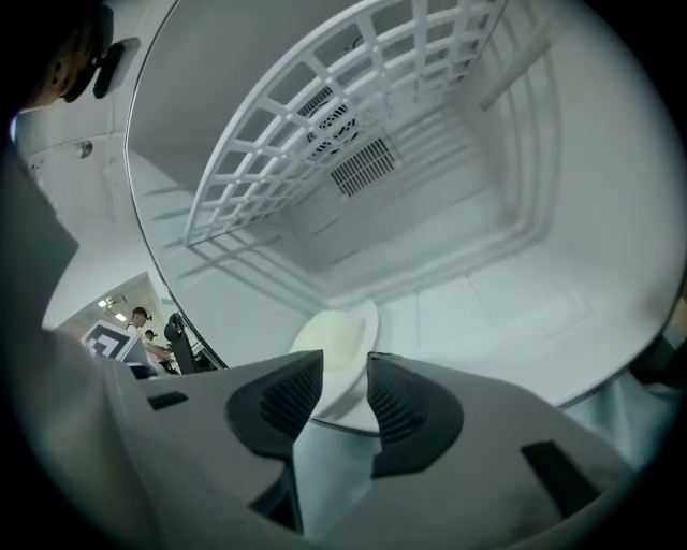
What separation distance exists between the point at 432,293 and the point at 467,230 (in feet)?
0.328

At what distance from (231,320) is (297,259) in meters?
0.149

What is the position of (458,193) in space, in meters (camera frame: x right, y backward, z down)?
(0.144, -0.167, -0.100)

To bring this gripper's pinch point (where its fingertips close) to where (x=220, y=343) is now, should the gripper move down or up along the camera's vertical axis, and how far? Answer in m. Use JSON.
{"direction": "down", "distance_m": 0.023}

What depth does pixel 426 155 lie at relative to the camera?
16.3 cm

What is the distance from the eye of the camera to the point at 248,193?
144 mm

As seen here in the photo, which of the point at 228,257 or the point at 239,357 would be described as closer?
the point at 239,357

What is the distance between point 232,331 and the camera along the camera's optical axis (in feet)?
0.519

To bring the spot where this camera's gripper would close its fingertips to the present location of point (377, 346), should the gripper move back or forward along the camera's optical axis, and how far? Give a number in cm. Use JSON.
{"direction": "forward", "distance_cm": 4.6}

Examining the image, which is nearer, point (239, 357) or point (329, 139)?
point (329, 139)

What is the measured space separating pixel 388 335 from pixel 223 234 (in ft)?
0.774

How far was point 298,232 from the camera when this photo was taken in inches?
10.71

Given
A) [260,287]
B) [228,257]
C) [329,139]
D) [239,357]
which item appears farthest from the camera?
[260,287]

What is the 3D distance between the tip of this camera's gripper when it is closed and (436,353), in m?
0.081

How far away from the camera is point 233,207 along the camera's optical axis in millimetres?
162

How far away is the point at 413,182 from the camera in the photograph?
183 mm

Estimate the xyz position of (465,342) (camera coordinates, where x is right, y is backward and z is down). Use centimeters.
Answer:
(9.4, -10.3, 5.3)

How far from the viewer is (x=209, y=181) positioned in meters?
0.089

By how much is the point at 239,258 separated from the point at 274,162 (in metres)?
0.133

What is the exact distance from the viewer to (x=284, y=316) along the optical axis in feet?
0.732

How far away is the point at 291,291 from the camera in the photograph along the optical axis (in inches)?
9.76

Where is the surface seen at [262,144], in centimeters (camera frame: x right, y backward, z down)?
(-5.8, -9.0, -9.1)

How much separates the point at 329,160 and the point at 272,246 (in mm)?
153

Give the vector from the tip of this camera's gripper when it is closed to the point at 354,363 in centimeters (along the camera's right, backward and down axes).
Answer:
(1.6, -2.7, 2.8)

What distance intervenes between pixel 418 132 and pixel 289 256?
26.2 cm

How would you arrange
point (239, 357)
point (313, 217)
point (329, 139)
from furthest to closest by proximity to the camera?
point (313, 217), point (239, 357), point (329, 139)

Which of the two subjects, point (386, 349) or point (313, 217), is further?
point (313, 217)
